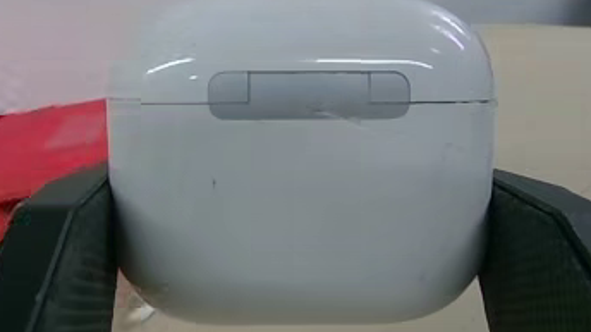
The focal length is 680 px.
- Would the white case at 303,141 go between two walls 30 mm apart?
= no
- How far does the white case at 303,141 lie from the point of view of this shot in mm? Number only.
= 86
